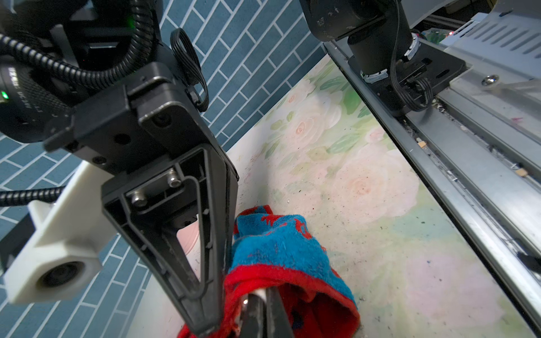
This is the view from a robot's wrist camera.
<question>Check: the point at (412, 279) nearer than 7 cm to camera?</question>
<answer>Nope</answer>
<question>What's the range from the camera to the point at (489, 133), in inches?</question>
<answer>6 in</answer>
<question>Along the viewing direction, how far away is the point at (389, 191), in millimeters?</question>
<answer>186 mm</answer>
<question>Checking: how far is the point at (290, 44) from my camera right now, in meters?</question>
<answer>0.51 m</answer>
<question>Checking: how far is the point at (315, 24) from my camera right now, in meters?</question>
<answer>0.23 m</answer>
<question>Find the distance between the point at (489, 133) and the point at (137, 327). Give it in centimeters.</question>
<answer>66 cm</answer>
